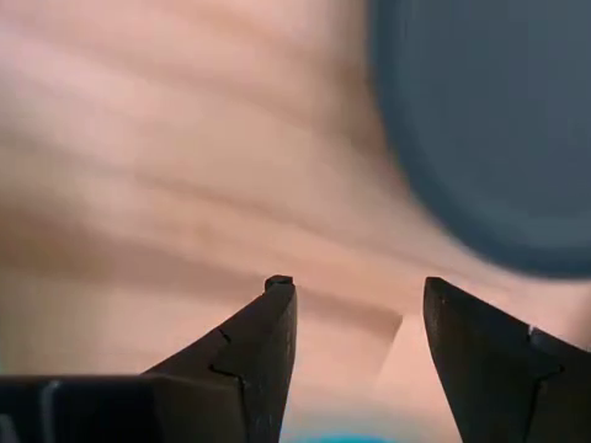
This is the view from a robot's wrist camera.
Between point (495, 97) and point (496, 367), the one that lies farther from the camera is point (495, 97).
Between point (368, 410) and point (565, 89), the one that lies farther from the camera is point (368, 410).
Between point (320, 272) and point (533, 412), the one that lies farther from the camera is point (320, 272).
